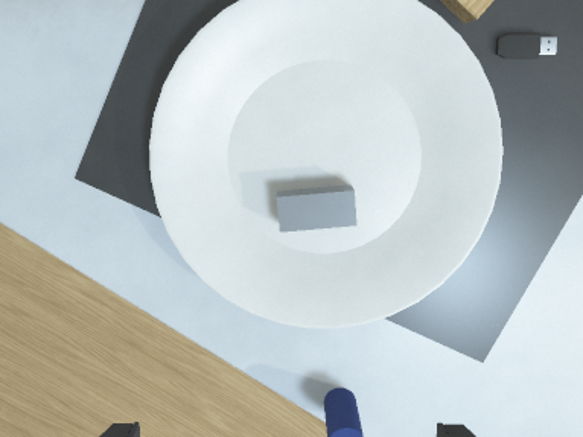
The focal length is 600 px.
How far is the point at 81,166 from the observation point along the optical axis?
1.467ft

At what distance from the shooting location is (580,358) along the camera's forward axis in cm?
48.4

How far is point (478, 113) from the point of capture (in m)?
0.42

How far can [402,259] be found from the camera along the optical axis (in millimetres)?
451

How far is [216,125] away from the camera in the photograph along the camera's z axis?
43.3 cm

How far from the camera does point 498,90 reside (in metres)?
0.43

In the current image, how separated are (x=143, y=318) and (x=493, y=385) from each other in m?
0.89

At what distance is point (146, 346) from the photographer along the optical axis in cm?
125.0

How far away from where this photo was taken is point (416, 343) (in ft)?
1.58

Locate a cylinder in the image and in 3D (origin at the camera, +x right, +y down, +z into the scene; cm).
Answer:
(343, 425), at (3.8, 15.0, 43.5)

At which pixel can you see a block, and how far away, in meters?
(317,207), 0.425 meters

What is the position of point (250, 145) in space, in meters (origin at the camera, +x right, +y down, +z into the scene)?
(-0.030, -0.053, 0.440)

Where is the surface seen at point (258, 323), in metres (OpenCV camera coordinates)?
(-0.027, 0.083, 0.476)

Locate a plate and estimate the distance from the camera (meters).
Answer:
[326, 124], 0.436 meters

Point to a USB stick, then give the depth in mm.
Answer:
(525, 46), 421 mm
